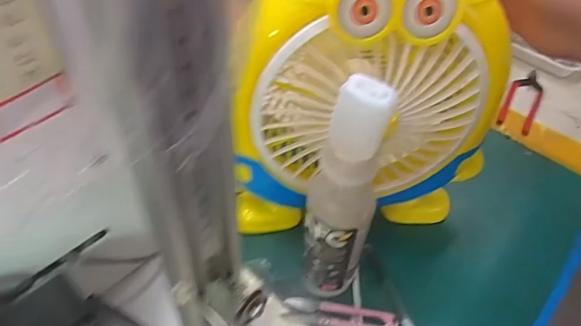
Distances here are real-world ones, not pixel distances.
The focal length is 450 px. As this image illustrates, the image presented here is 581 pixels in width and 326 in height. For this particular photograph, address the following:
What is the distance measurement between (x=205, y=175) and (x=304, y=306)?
0.861 feet

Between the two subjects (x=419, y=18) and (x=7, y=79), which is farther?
(x=419, y=18)

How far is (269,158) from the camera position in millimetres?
393

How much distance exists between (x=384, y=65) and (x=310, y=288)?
0.705ft

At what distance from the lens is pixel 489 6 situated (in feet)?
1.09

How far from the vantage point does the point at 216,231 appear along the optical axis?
22.4 centimetres

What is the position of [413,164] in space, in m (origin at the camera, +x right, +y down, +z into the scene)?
(0.111, 0.002, 0.411)

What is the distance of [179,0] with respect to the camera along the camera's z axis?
0.13 metres

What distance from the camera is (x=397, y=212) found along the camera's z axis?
48.6cm

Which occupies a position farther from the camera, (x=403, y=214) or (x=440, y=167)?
(x=403, y=214)

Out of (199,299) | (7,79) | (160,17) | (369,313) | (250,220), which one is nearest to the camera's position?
(160,17)

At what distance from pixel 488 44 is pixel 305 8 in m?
0.15

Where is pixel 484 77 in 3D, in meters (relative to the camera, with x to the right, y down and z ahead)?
(0.152, -0.067, 0.356)

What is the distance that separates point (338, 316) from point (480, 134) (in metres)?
0.20

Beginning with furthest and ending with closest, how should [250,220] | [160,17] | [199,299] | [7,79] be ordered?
1. [250,220]
2. [199,299]
3. [7,79]
4. [160,17]

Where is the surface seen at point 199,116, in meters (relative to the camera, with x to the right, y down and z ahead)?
(-0.033, -0.017, 0.163)

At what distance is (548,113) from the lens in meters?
0.64

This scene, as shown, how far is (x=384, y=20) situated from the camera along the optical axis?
0.995 ft

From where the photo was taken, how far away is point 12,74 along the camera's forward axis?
18.4 centimetres

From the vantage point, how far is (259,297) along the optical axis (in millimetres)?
264

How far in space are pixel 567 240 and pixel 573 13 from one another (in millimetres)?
227

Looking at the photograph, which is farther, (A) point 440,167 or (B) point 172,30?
(A) point 440,167

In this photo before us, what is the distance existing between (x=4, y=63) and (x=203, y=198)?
9.5 cm
